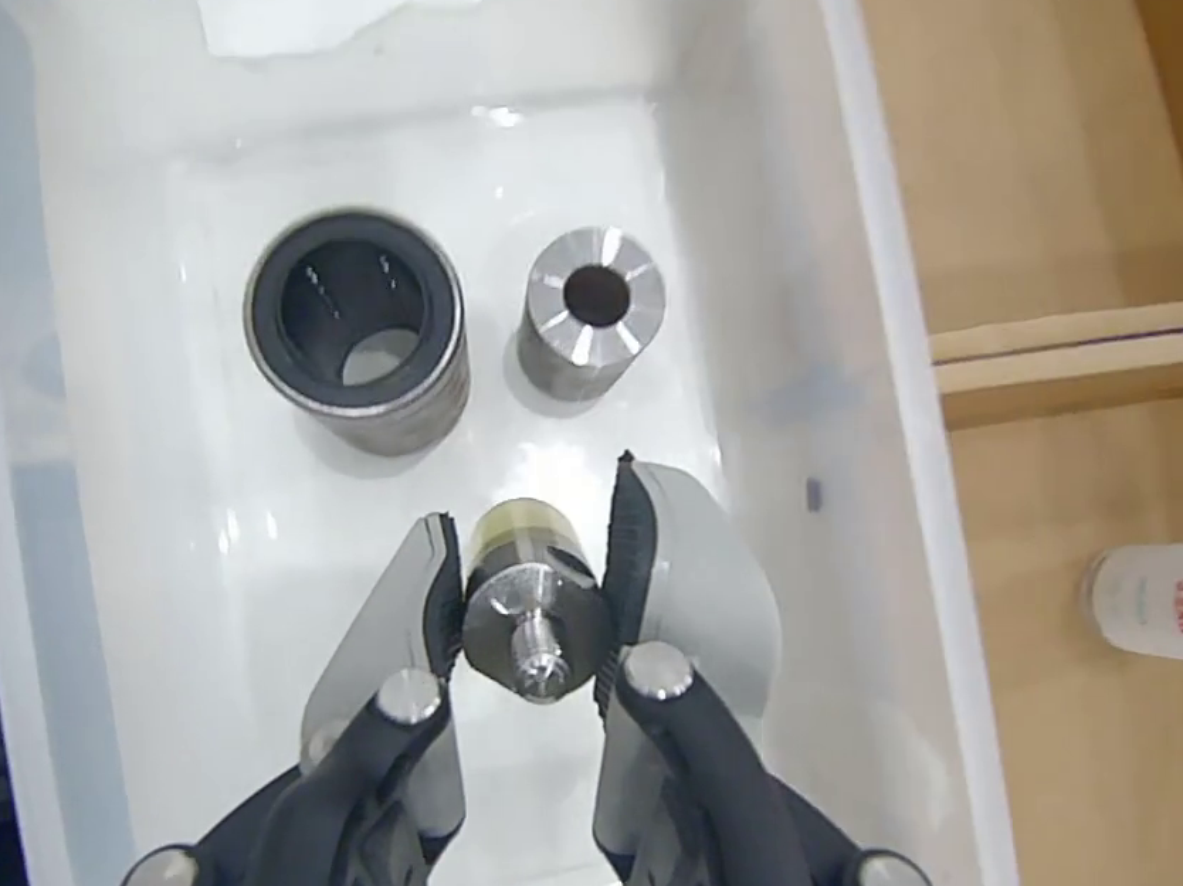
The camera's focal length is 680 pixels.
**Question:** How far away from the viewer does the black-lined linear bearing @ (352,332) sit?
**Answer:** Around 21.2 centimetres.

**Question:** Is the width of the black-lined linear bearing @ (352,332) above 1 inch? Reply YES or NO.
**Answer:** YES.

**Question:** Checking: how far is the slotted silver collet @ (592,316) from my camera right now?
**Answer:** Around 19.5 centimetres.

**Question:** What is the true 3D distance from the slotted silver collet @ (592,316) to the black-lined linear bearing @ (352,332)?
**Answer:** ~7.6 centimetres

